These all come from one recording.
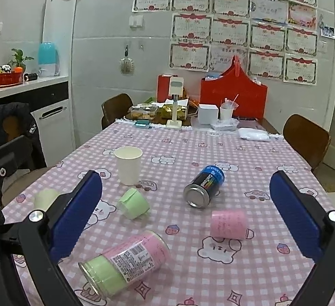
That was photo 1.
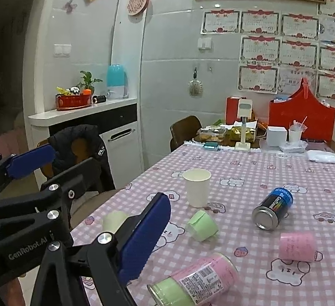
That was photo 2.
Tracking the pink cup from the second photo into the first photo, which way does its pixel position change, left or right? left
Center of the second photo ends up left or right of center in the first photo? left
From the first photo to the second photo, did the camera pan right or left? left
